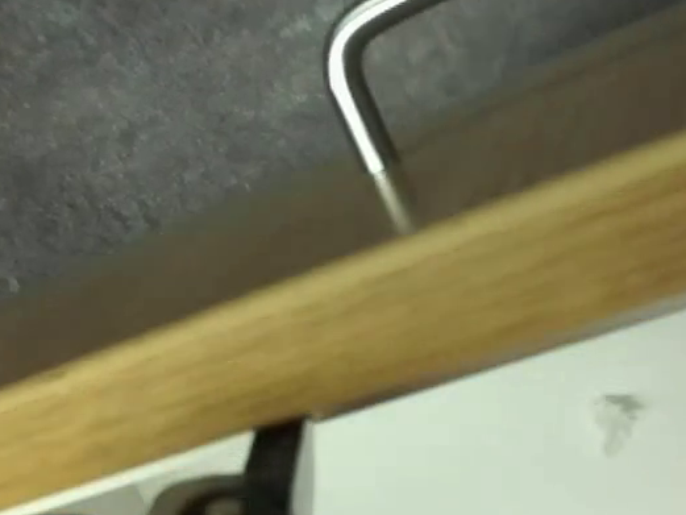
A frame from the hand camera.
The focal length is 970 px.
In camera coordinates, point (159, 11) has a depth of 992 mm.
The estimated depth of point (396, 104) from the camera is 983 mm.
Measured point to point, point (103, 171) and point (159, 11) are 188 mm apart.
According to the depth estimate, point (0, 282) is 1141 mm from the camera.
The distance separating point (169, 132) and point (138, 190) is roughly 76 mm.
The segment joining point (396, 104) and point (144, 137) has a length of 273 mm.
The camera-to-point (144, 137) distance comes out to 1039 mm.
